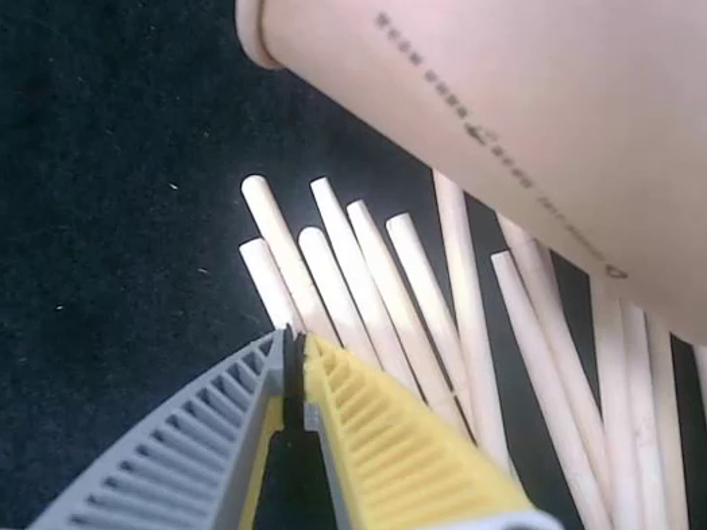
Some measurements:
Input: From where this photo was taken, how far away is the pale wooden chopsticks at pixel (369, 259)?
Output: About 13.4 centimeters
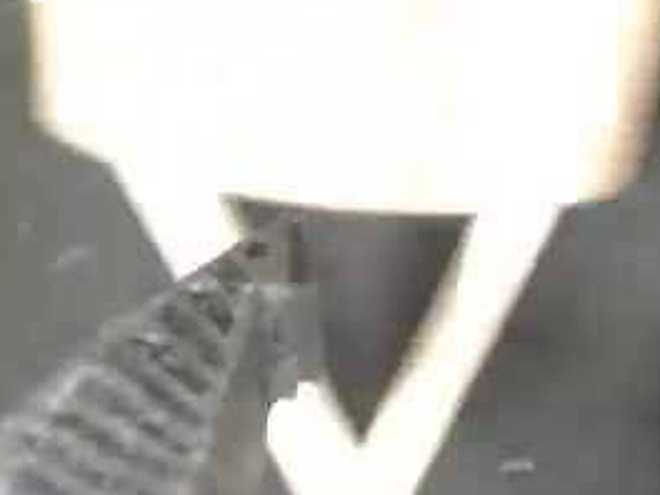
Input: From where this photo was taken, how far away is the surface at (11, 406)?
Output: About 15.1 centimeters
